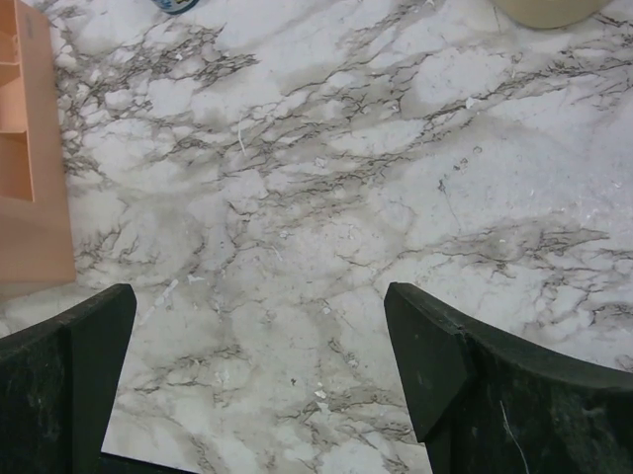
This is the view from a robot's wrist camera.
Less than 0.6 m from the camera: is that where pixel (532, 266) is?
yes
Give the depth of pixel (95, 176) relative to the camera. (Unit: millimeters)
441 mm
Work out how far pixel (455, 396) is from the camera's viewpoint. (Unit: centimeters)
9.8 cm
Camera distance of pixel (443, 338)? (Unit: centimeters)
10.4 cm
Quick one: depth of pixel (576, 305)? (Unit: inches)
11.8 in
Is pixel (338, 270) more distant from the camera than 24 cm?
yes
